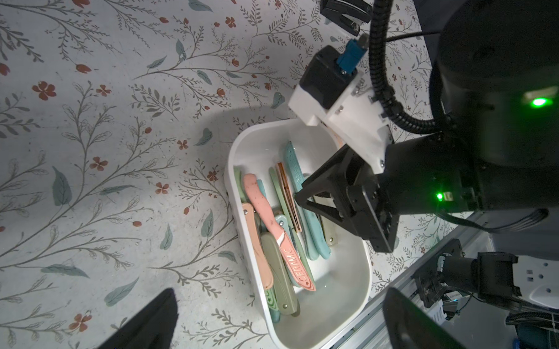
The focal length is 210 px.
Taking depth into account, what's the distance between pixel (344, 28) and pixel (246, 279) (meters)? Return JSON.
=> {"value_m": 0.486}
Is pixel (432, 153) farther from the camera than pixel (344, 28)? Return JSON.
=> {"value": false}
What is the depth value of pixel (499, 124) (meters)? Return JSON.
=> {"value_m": 0.089}
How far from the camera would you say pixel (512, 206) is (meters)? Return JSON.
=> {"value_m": 0.120}
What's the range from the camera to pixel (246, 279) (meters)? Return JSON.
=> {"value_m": 0.270}
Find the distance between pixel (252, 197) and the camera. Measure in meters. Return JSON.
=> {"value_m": 0.265}
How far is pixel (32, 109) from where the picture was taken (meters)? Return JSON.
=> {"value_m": 0.200}
